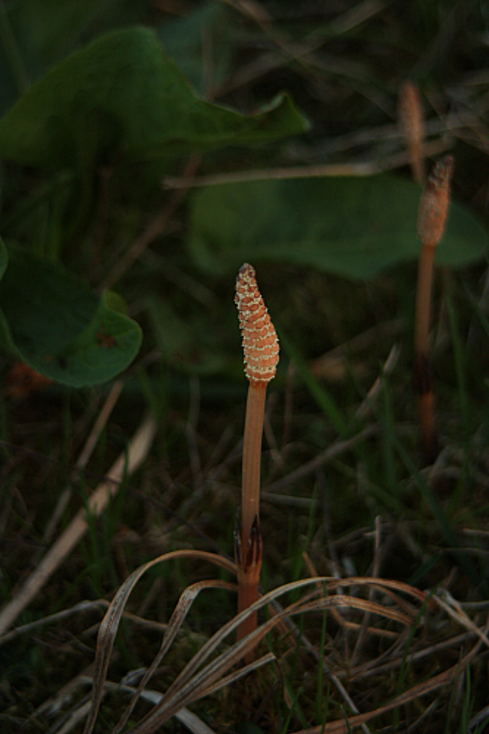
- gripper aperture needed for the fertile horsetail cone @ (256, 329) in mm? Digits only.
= 8
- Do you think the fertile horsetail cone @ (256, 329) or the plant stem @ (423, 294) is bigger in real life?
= plant stem
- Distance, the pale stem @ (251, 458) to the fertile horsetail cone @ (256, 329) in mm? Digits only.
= 40
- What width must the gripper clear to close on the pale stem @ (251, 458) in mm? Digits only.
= 5
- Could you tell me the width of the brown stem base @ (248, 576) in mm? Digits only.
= 6
